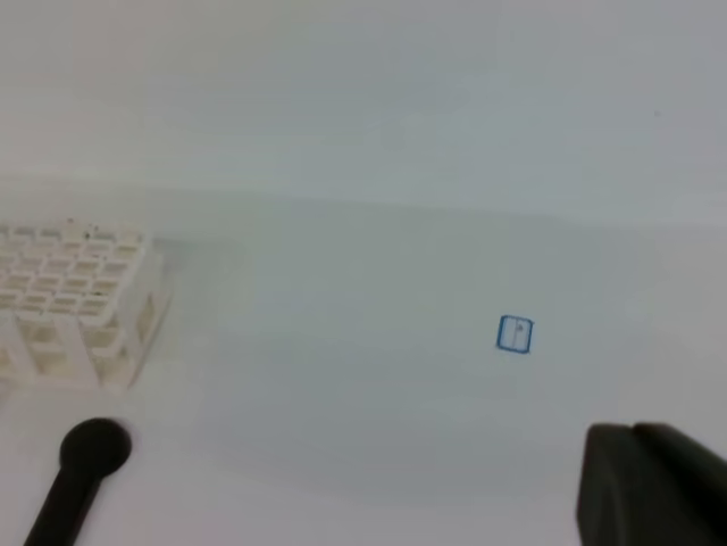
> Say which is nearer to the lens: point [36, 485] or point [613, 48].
It's point [36, 485].
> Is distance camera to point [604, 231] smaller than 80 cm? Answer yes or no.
Yes
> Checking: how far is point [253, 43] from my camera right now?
Depth: 58.2 cm.
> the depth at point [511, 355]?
Its depth is about 54.0 cm.
